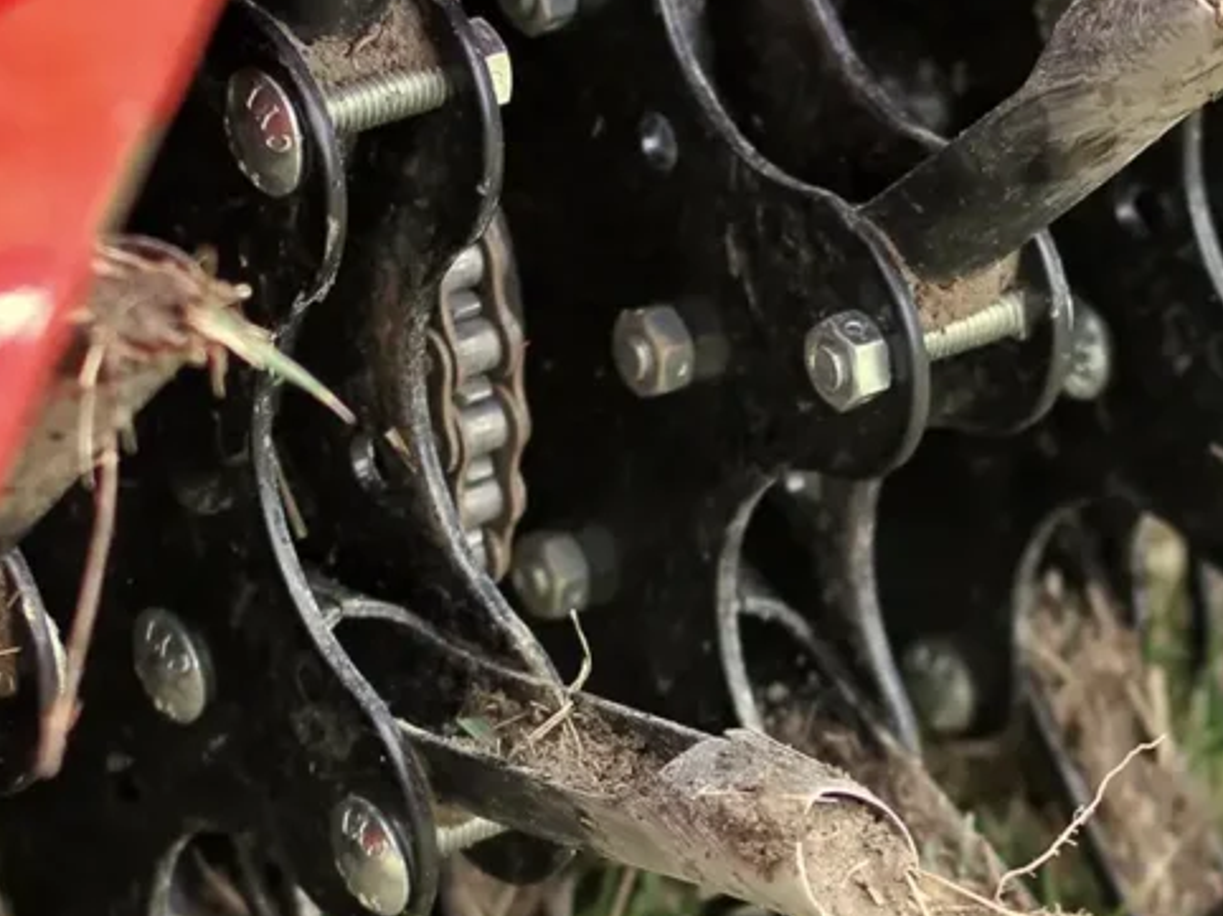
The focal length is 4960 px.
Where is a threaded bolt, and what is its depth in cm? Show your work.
Location: (346, 107)
Endpoints: (229, 143), (508, 59)
Size in the image = √((508 - 229)² + (143 - 59)²) = 291 px
Actual size ≈ 4.1 cm
Distance from the camera = focal length × actual size / size in the image = 4960 × 4.1 / 291 = 69.9 cm
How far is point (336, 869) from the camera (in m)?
0.749
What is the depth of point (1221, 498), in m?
0.844
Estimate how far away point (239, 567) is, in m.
0.742
